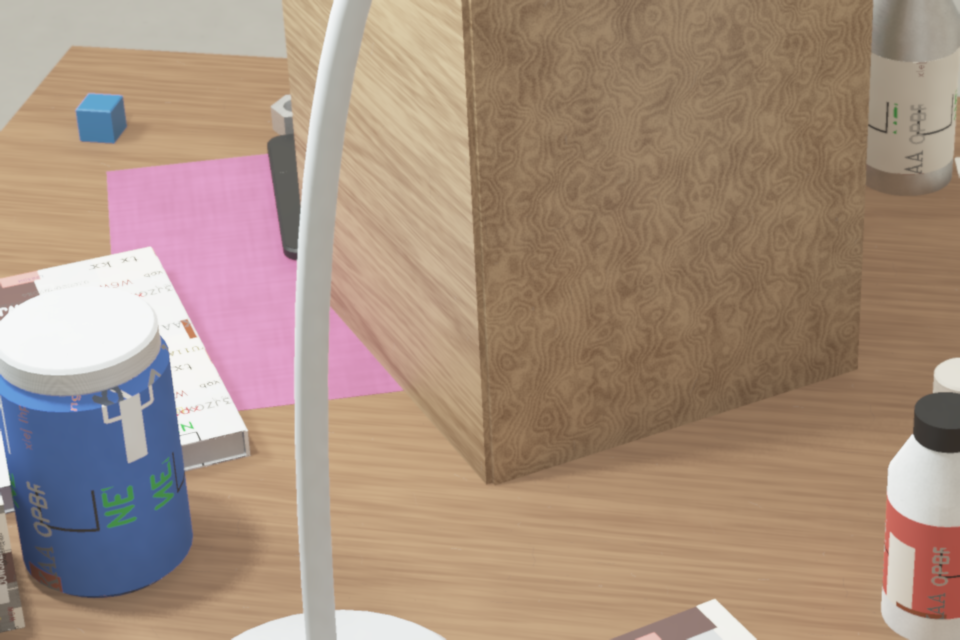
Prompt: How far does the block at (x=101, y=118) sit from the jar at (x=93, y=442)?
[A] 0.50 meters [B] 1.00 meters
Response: [A] 0.50 meters

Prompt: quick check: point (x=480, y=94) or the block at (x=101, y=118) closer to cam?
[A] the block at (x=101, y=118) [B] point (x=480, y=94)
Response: [B] point (x=480, y=94)

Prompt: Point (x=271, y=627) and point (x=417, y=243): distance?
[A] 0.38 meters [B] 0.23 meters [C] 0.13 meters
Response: [B] 0.23 meters

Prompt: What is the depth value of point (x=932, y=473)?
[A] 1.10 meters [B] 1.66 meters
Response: [A] 1.10 meters

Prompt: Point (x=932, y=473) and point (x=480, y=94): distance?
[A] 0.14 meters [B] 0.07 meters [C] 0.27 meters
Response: [C] 0.27 meters

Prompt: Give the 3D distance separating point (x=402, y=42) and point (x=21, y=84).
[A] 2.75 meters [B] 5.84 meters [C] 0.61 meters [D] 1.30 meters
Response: [A] 2.75 meters

